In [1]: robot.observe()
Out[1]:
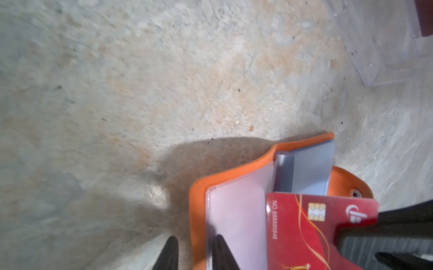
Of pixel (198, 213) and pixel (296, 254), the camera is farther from pixel (296, 254).
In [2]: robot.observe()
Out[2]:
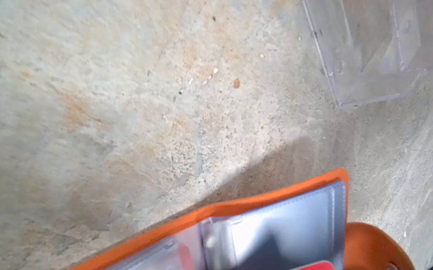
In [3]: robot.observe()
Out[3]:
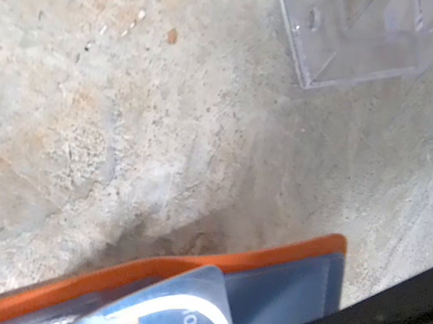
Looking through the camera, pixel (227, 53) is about 147 mm away.
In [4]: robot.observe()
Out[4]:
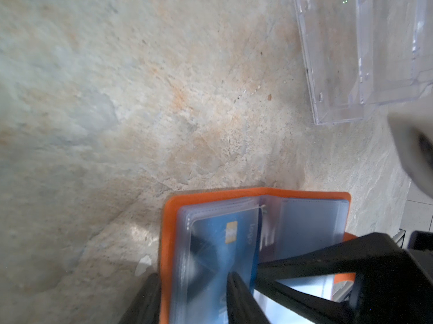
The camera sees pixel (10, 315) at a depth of 55 mm.
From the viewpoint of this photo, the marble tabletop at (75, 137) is 63 mm away.
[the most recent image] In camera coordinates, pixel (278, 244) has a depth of 133 mm.
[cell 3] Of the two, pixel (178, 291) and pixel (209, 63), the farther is pixel (209, 63).
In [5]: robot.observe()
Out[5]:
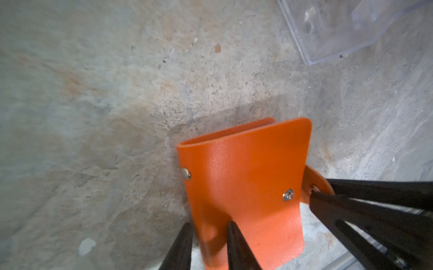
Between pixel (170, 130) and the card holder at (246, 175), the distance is 47 mm.
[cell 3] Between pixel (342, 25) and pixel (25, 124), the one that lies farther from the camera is pixel (342, 25).
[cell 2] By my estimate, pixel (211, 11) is 117 mm from the camera.
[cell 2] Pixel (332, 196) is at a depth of 130 mm.
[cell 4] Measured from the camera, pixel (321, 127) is 188 mm away.
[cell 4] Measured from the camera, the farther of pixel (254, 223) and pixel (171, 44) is pixel (254, 223).
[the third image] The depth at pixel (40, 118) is 96 mm.
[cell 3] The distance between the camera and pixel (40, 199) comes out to 97 mm.
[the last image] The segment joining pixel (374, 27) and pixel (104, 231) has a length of 232 mm.
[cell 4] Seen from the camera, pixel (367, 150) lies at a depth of 286 mm.
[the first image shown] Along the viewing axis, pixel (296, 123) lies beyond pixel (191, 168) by 43 mm.
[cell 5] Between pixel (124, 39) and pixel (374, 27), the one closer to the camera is pixel (124, 39).
